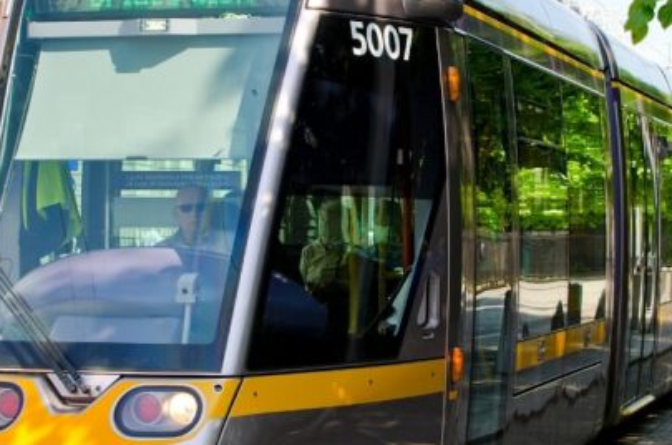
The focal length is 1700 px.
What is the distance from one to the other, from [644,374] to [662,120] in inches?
104

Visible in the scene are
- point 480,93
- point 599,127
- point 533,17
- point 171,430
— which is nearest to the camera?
point 171,430

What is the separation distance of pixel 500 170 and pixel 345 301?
2058 mm

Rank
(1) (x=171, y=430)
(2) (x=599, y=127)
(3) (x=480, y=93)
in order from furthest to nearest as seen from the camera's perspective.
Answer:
(2) (x=599, y=127), (3) (x=480, y=93), (1) (x=171, y=430)

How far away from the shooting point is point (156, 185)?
24.2ft

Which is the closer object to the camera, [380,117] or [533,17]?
[380,117]

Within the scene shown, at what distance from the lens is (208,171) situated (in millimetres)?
7338

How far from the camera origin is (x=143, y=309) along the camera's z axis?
23.5ft

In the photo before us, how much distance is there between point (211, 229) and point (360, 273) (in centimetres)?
76

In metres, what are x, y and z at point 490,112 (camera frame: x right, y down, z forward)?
(0.83, -0.59, 9.14)

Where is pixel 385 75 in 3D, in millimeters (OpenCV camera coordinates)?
(230, -678, 7869)

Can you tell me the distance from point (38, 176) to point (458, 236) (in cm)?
206

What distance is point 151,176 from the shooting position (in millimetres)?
7399

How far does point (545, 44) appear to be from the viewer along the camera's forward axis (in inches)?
428

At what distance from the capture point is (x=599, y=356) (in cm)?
1226

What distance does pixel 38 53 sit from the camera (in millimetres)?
7738

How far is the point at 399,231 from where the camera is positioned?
786 cm

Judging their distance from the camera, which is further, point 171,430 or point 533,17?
point 533,17

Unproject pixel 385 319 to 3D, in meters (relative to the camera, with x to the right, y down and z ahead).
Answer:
(0.23, 0.44, 7.73)

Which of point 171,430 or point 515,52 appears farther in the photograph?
point 515,52

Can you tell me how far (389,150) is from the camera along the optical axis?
784cm

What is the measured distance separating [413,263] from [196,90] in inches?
52.0

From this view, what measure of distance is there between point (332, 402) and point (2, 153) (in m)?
1.88
